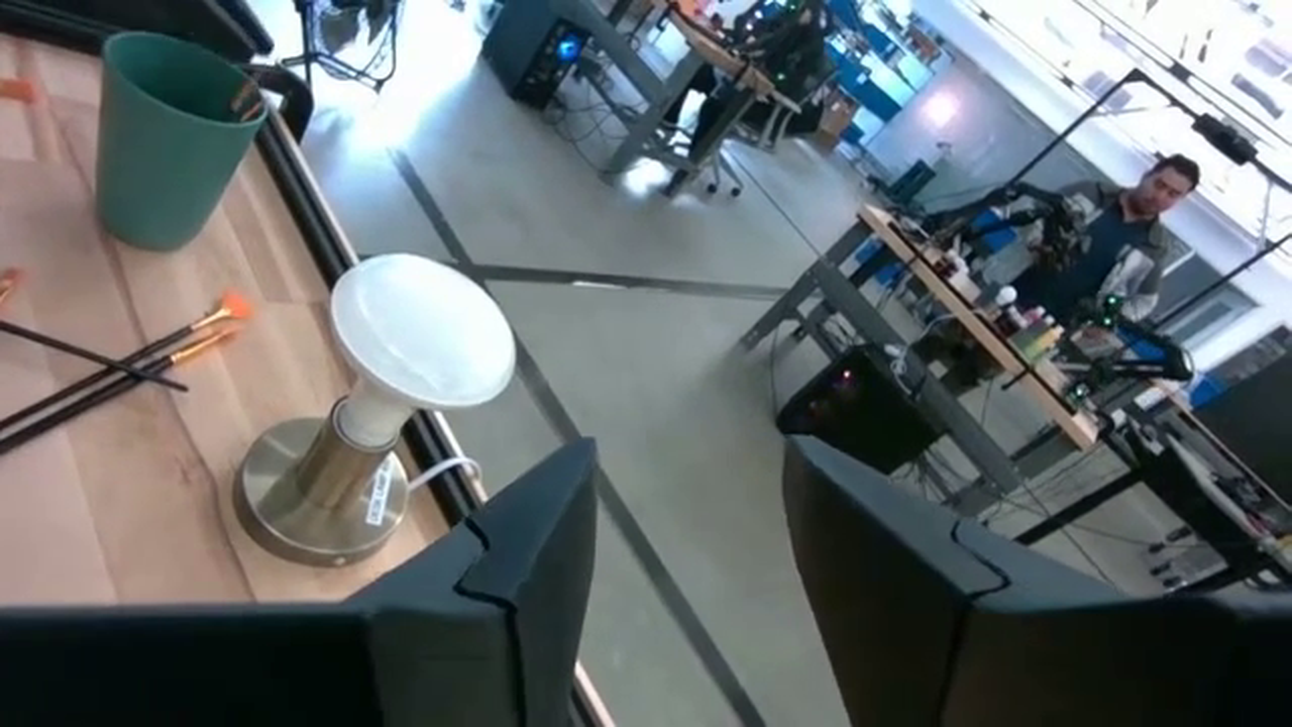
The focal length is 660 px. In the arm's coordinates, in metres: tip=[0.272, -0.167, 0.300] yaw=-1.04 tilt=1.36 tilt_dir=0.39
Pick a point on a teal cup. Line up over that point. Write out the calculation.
Teal cup: at (172, 130)
Going straight down, the gripper lands: below the image
Gap right in the image ≈ -0.224 m
Gap up in the image ≈ 0.314 m
Image right, in the arm's axes = (cos(yaw), sin(yaw)) = (cos(-1.04), sin(-1.04)) = (0.506, -0.862)
Image up, in the arm's axes = (-sin(yaw), cos(yaw)) = (0.862, 0.506)
Move = gap right · image right + gap up · image up = -0.224 · (0.506, -0.862) + 0.314 · (0.862, 0.506) = (0.157, 0.352) m
New position = tip + move = (0.272, -0.167) + (0.157, 0.352) = (0.429, 0.185) m
Length of the move = √(0.157² + 0.352²) = 0.385 m
Lined up to begin with (within 0.02 m)? 0.385 ≥ 0.02, so no
